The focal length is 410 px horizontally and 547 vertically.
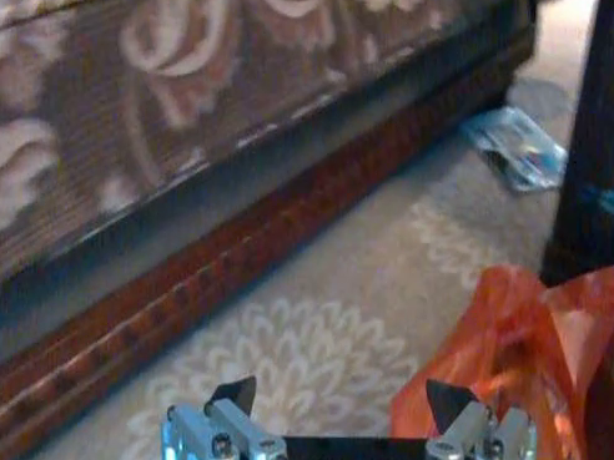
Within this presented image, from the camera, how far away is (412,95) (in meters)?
0.888

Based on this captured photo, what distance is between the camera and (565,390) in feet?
0.746

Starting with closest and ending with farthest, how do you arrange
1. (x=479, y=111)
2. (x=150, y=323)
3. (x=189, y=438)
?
(x=189, y=438)
(x=150, y=323)
(x=479, y=111)

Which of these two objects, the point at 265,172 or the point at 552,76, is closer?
the point at 265,172

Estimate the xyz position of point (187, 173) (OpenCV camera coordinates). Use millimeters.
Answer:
(-134, -47, 469)

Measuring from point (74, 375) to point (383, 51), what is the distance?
548 mm

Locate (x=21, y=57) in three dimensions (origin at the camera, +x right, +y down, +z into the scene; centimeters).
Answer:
(-24.0, -10.8, 35.6)

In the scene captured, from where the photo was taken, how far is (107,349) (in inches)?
20.60

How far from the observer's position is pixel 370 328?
670 mm

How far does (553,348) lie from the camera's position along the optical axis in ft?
0.785

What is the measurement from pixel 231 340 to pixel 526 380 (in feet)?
1.692

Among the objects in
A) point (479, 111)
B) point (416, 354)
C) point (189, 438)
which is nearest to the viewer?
point (189, 438)

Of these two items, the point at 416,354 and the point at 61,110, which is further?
the point at 416,354

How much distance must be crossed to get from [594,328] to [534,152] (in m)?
0.910

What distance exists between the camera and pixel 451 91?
38.79 inches

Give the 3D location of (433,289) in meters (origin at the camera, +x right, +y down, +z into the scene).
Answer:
(0.228, 0.081, 0.717)

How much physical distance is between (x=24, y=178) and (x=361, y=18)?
45.0 centimetres

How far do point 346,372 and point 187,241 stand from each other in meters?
0.276

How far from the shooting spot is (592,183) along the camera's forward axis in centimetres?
58.3

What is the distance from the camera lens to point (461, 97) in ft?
3.361

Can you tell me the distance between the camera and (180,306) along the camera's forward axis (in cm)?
58.3

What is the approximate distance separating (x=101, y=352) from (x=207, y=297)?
5.98 inches
